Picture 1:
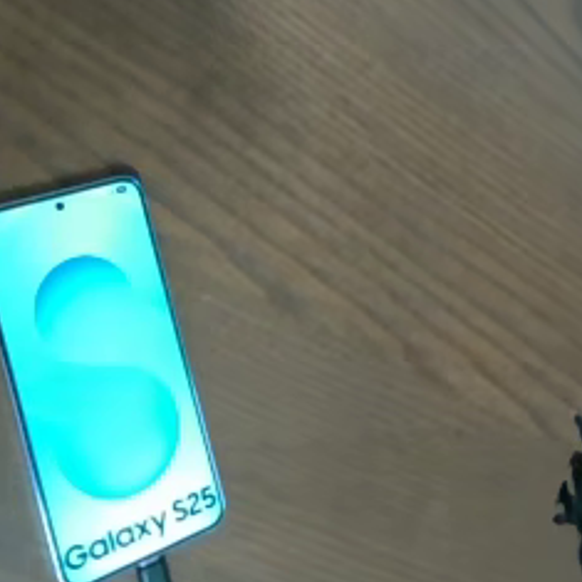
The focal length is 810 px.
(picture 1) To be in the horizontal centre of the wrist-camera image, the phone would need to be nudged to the right.
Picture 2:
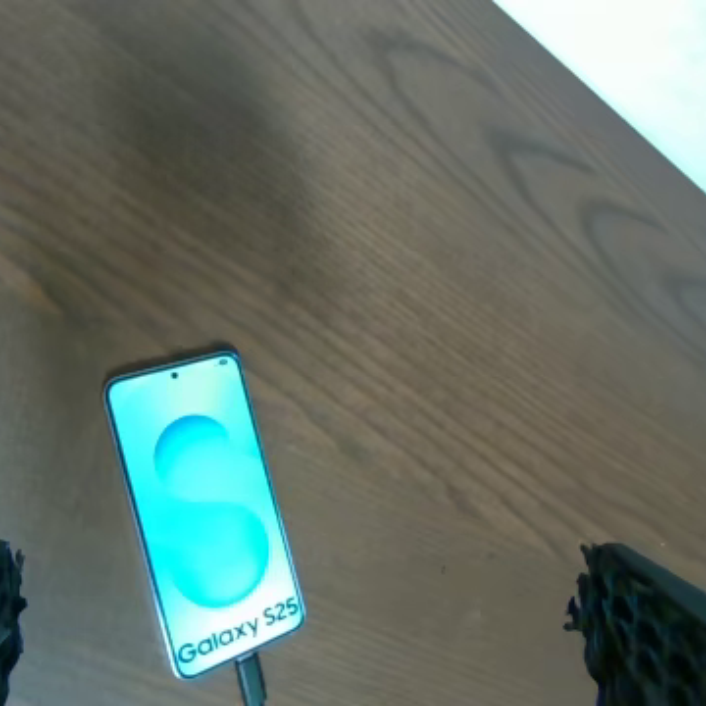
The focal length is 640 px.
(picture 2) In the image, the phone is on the left.
